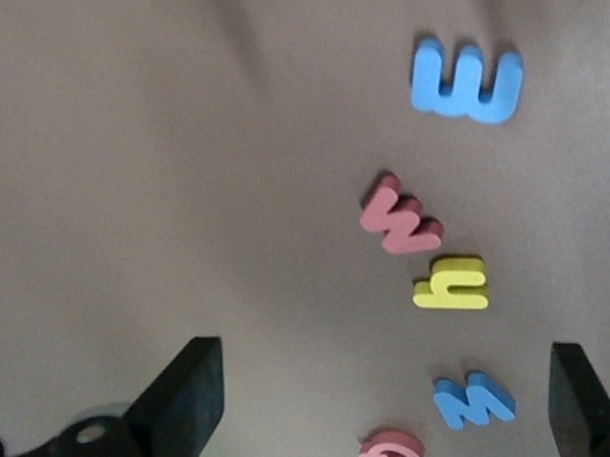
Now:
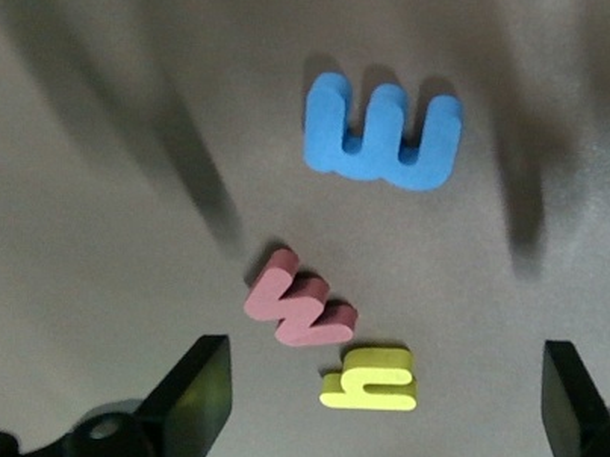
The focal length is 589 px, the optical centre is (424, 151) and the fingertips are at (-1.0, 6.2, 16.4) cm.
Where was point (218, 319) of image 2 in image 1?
[337, 234]
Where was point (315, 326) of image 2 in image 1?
[413, 235]
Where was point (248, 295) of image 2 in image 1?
[363, 212]
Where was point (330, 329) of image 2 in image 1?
[424, 238]
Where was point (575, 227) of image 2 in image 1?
[608, 153]
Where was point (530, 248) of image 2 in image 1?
[574, 171]
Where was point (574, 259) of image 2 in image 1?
[608, 179]
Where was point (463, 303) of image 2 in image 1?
[525, 218]
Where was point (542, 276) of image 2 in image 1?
[584, 194]
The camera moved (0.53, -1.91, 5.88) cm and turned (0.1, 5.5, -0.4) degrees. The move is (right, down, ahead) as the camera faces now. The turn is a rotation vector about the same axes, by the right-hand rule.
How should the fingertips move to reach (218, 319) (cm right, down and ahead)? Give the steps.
Match in image 1: (337, 234)
Lens distortion: small
Without the rotation = (337, 234) rotated by (-0.1, -5.5, 0.4) degrees = (278, 236)
Shift in y = 236 - 319 = -83 px
Pixels from centre = 236 - 151 = 85 px
Depth = (focal length * move down - pixels from centre * move ahead) / shift = (589 * (-1.91) - 85 * 5.88) / (-83) = (-1124.99 - 499.8) / (-83) = -1624.79 / (-83) = 19.6 cm
Right of the camera = (x - centre x) * depth / focal length = (218 - 424) * 19.6 / 589 = -6.9 cm
Down from the camera = (y - centre y) * depth / focal length = (319 - 151) * 19.6 / 589 = 5.6 cm
Offset = (right, down, depth) - fingertips = (-6.9, 5.6, 19.6) - (-1.0, 6.2, 16.4) = (-5.9, -0.6, 3.2) cm
Is that point where the fingertips would close? no
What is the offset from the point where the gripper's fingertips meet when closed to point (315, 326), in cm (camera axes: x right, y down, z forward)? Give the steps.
Match in image 1: (413, 235)
Lens distortion: small
Without the rotation = (413, 235) rotated by (-0.1, -5.5, 0.4) degrees = (356, 236)
Shift in y = 236 - 326 = -90 px
Pixels from centre = 236 - 151 = 85 px
Depth = (focal length * move down - pixels from centre * move ahead) / shift = (589 * (-1.91) - 85 * 5.88) / (-90) = (-1124.99 - 499.8) / (-90) = -1624.79 / (-90) = 18.1 cm
Right of the camera = (x - centre x) * depth / focal length = (315 - 424) * 18.1 / 589 = -3.3 cm
Down from the camera = (y - centre y) * depth / focal length = (326 - 151) * 18.1 / 589 = 5.4 cm
Offset = (right, down, depth) - fingertips = (-3.3, 5.4, 18.1) - (-1.0, 6.2, 16.4) = (-2.3, -0.8, 1.7) cm
Is that point where the fingertips would close? no
